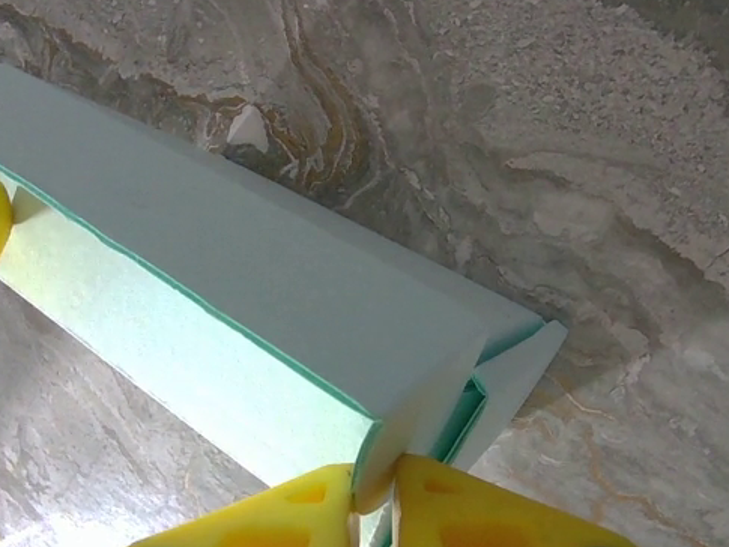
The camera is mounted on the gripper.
[INFO] the point at (414, 208) depth value: 21 cm
[INFO] camera-to-point at (218, 63) distance: 25 cm
[INFO] Distance (the point at (218, 63), the point at (265, 158)): 5 cm
[INFO] the point at (265, 158) distance from lens: 24 cm
[INFO] lens-to-point at (609, 462) distance: 19 cm
[INFO] the point at (39, 466) camera depth: 32 cm
